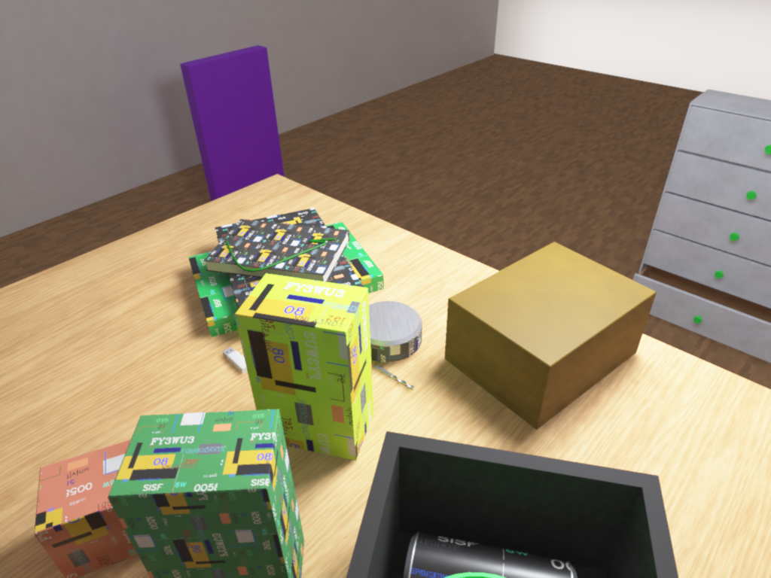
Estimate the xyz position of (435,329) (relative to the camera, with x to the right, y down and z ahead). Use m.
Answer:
(0.064, 0.052, 0.720)

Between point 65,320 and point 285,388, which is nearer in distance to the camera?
point 285,388

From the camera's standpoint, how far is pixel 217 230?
0.85 metres

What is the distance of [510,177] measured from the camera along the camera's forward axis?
3.06 m

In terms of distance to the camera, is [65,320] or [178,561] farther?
[65,320]

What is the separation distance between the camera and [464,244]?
2.51 meters

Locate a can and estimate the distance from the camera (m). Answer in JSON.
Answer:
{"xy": [394, 331], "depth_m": 0.664}

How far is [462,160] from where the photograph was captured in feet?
10.69

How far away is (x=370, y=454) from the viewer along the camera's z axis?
0.57 metres

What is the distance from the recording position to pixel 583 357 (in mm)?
574

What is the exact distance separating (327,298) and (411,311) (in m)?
0.22

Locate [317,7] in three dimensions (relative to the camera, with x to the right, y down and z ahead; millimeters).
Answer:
(-426, -1762, 3497)

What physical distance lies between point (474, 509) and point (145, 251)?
2.193ft

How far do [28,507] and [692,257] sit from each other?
2036 mm

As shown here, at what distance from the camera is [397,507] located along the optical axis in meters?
0.46

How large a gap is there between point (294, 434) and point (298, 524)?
0.11m

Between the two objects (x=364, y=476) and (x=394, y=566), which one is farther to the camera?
(x=364, y=476)

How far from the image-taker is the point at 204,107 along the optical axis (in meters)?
2.43
